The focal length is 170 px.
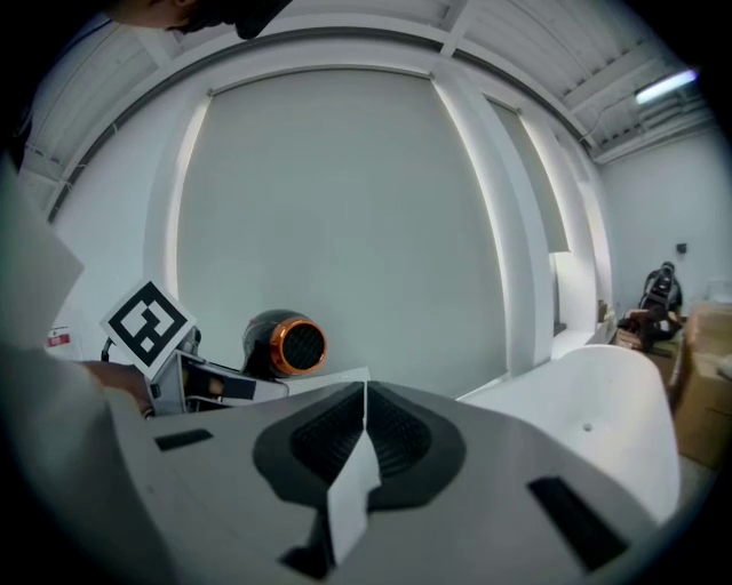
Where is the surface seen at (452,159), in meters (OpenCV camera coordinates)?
(0.439, -0.687, 0.707)

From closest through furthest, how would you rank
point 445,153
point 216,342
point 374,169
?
point 216,342 < point 374,169 < point 445,153

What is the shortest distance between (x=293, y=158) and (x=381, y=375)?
95.0 centimetres

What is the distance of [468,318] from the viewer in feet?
2.372

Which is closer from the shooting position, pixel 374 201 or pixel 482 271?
pixel 374 201

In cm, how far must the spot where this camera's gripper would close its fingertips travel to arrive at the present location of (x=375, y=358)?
57.4

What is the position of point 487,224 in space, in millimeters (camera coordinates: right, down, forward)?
(619, -349, 748)

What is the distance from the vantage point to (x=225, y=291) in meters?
0.532

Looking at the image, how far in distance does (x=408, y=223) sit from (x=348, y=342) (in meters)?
0.524

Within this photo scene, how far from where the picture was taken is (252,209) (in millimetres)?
544

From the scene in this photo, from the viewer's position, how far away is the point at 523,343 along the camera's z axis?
67.9cm

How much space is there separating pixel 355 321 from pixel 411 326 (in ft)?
0.738

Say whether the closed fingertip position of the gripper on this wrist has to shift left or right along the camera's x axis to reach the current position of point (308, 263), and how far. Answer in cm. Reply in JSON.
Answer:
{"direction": "left", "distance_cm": 20.2}

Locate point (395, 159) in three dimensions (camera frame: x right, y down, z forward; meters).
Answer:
(0.123, -0.588, 0.647)

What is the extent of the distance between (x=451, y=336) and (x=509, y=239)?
1.839 feet

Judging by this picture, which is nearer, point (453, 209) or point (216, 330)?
point (216, 330)

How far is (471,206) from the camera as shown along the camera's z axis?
28.62 inches

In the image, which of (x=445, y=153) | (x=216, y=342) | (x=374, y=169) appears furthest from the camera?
(x=445, y=153)

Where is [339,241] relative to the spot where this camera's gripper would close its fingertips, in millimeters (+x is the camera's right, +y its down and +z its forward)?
(-95, -238, 503)

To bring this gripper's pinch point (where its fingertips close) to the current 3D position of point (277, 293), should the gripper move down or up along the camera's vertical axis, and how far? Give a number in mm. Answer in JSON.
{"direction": "up", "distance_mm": 50}

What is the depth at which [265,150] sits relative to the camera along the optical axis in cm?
54.2

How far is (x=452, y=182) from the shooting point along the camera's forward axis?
70.5cm

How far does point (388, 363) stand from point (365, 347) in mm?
118

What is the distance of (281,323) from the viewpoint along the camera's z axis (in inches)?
6.34

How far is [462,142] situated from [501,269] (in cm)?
75.7

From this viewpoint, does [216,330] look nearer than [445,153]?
Yes

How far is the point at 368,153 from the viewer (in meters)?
0.624
